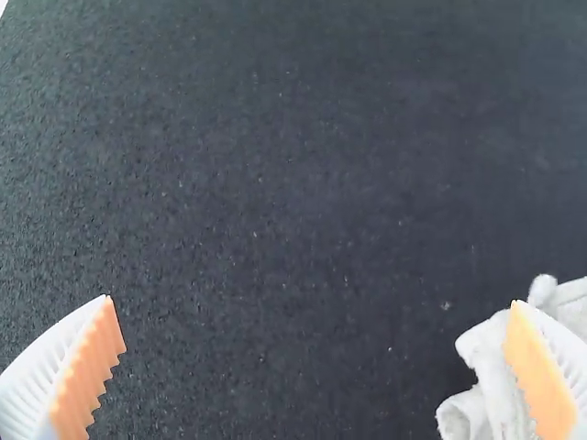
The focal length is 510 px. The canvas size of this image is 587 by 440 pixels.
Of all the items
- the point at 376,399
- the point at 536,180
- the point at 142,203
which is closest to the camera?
the point at 376,399

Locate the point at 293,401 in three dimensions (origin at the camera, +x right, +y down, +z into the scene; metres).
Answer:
(-0.010, 0.075, 0.209)

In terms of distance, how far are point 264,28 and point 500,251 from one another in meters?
0.198

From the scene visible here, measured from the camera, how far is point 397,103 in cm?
28.4

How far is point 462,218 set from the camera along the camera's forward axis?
25.5cm

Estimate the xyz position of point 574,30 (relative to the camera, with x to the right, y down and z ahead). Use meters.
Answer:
(0.225, -0.173, 0.352)

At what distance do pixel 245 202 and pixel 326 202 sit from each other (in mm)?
40

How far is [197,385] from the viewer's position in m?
0.208

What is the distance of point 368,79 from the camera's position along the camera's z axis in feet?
0.952

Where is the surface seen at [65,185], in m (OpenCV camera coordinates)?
(-0.136, -0.024, 0.243)

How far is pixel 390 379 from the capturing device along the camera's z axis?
0.711 feet

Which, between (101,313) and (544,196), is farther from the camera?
(544,196)

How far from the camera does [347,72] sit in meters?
0.291

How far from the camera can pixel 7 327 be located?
206 millimetres

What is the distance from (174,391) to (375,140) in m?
0.166

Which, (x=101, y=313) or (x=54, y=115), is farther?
(x=54, y=115)

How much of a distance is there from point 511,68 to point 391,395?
233mm

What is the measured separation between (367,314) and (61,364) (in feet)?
0.514

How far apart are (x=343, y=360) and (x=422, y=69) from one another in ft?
0.611

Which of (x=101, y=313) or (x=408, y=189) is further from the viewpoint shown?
(x=408, y=189)

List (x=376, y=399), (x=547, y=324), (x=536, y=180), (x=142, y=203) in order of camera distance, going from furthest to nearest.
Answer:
(x=536, y=180), (x=142, y=203), (x=376, y=399), (x=547, y=324)

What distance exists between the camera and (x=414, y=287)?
23.7 cm

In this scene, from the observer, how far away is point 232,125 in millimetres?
267
